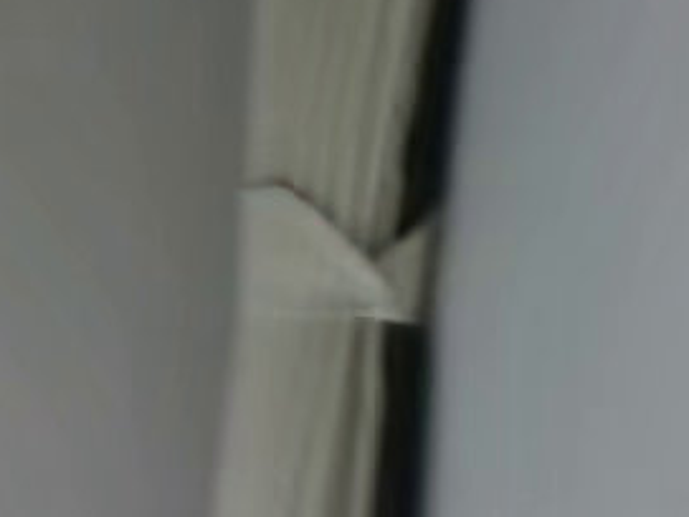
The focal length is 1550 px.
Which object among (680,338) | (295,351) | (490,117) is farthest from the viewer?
(295,351)

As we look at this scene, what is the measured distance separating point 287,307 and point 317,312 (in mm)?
33

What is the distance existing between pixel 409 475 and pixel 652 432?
0.351 m

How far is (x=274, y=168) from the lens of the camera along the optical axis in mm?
1200

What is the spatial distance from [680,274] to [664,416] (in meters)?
0.074

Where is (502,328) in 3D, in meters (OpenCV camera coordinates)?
(0.102, 0.045, 1.002)

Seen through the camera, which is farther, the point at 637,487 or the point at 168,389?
the point at 168,389

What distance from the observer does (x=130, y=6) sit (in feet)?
4.106

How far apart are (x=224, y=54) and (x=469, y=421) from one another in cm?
40.5

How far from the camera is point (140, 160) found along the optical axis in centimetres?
126.5

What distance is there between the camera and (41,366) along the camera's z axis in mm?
1264

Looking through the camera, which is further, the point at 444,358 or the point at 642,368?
the point at 444,358

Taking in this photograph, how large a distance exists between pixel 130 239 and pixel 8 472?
21.6 cm

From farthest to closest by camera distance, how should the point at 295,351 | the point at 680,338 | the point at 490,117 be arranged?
1. the point at 295,351
2. the point at 490,117
3. the point at 680,338

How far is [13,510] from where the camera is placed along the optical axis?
127.3 centimetres

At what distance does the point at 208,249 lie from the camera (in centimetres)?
128.6

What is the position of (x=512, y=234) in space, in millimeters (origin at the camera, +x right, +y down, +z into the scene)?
(108, -15, 994)

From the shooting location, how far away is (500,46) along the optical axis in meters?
1.035

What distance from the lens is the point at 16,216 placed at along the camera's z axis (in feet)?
4.088

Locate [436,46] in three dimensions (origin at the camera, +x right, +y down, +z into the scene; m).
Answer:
(0.066, -0.151, 1.111)

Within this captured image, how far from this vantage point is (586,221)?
0.897 m

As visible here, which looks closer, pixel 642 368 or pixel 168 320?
pixel 642 368

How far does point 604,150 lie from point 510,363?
170mm
